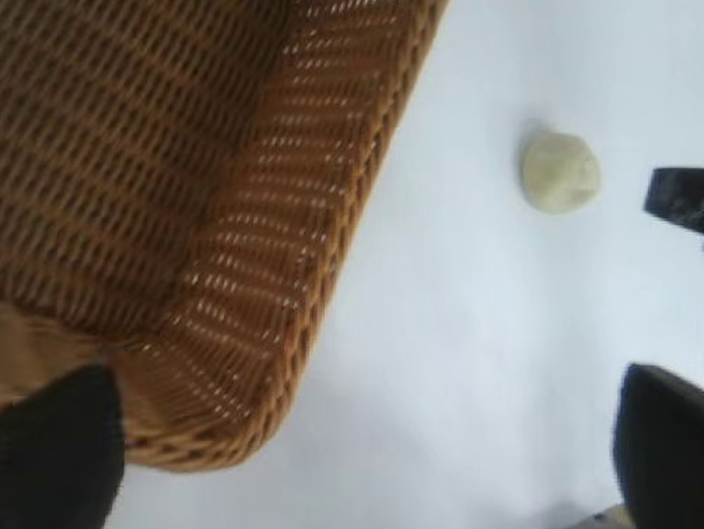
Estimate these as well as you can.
**Question:** how much farther is the spot at (504, 109) compared to the spot at (128, 435)
a: 0.244 metres
b: 0.394 metres
**Answer:** a: 0.244 metres

**Question:** how much farther is the spot at (220, 147) compared to the spot at (4, 163)
a: 0.031 metres
b: 0.060 metres
**Answer:** b: 0.060 metres

**Question:** how much farther is the spot at (573, 128) compared to the spot at (48, 351)
a: 0.406 metres
b: 0.263 metres
**Answer:** b: 0.263 metres

**Question:** Give the depth of the spot at (353, 59) relative to the camera.
a: 0.709 metres
b: 0.339 metres
c: 1.485 metres
d: 3.109 metres
**Answer:** b: 0.339 metres

**Question:** Any idea how far the spot at (220, 147) is from the spot at (353, 59)?
a: 0.815 metres
b: 0.078 metres
c: 0.170 metres
d: 0.373 metres
**Answer:** b: 0.078 metres

**Question:** If I drew a straight line from the spot at (504, 109) to the spot at (573, 128), how long would it be?
a: 0.018 metres
b: 0.077 metres
c: 0.158 metres
d: 0.037 metres
**Answer:** b: 0.077 metres

